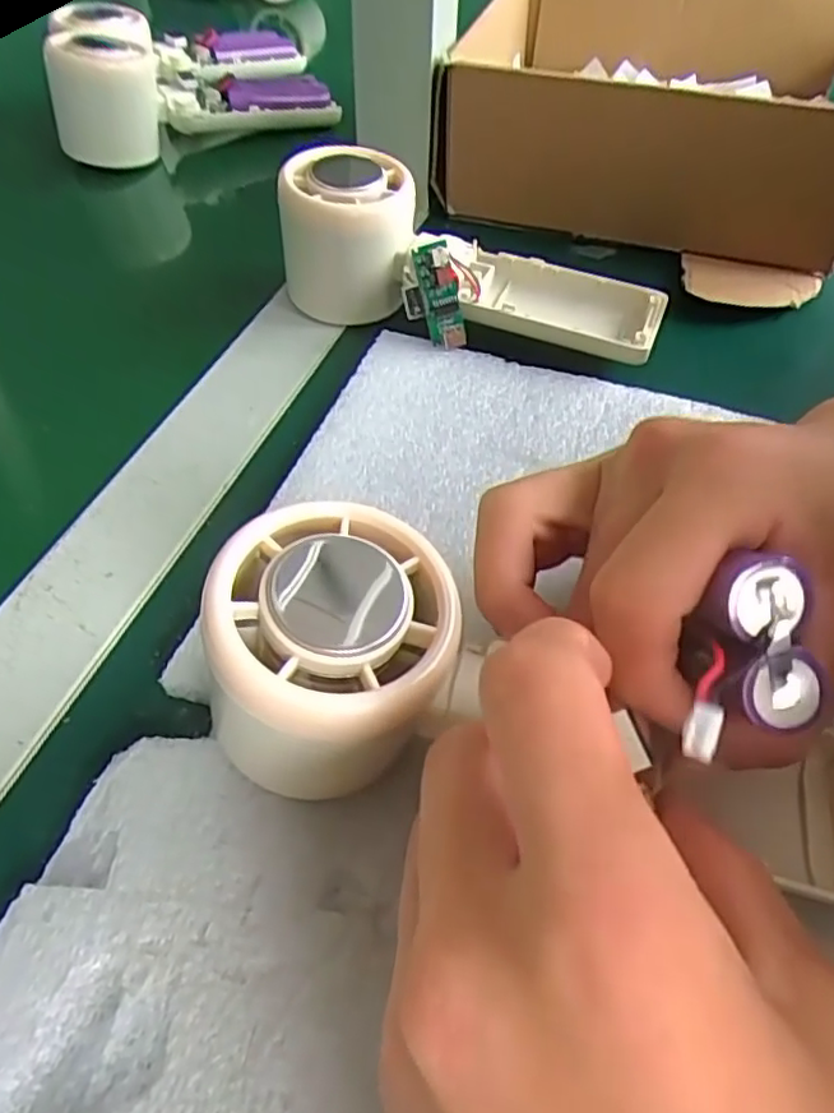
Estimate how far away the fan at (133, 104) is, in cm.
43.7
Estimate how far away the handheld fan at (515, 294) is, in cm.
30.5
